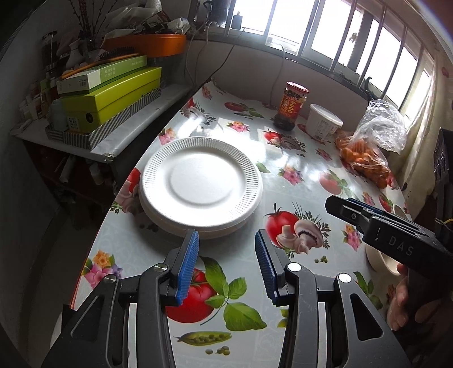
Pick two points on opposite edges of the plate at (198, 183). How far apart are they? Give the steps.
True size ≈ 17.0 cm
Edges: (140, 182), (262, 192)
Size in pixels = √((262 − 140)² + (192 − 182)²) = 122 px
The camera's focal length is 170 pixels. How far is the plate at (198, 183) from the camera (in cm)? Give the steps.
Distance from the camera = focal length × true size / size in pixels = 170 × 17.0 / 122 = 23.7 cm
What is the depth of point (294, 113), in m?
0.414
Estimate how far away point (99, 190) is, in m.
0.524
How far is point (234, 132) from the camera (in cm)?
38.6
